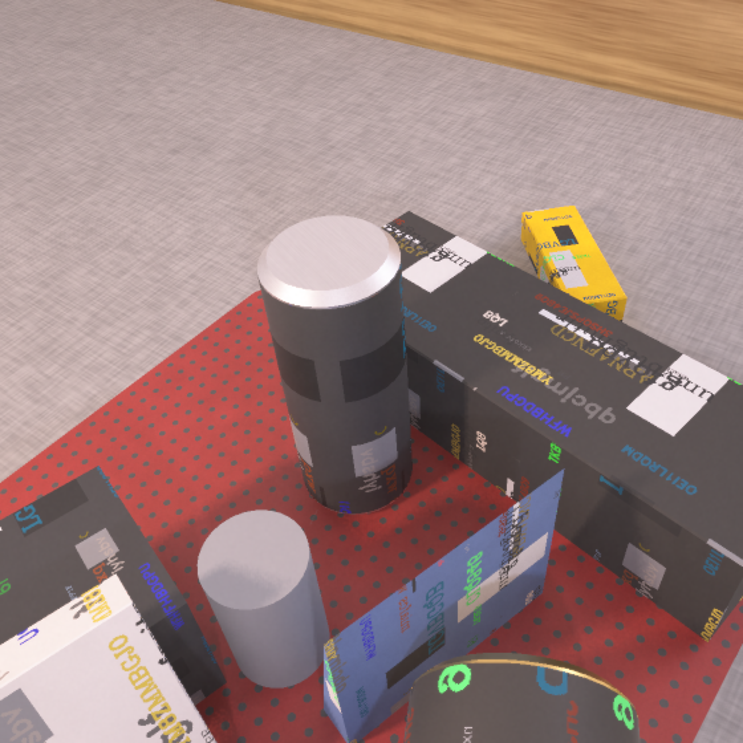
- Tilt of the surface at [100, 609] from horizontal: 24 degrees
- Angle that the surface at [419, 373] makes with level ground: 90 degrees
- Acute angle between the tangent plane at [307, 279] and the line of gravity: 90 degrees
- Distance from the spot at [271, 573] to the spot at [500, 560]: 8.1 cm
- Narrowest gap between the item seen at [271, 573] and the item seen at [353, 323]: 4.3 cm
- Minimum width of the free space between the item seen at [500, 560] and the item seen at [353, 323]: 5.6 cm
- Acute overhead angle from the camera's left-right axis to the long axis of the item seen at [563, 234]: 83 degrees
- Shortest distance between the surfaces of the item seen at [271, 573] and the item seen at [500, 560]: 1.4 cm
